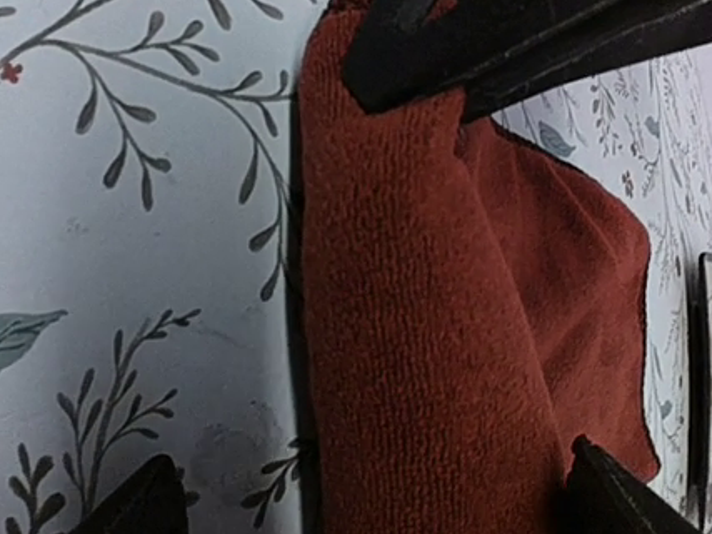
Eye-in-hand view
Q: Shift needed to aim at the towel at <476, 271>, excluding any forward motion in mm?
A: 18 mm to the right / 32 mm up
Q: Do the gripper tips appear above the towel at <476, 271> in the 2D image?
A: no
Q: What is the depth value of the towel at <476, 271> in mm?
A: about 99 mm
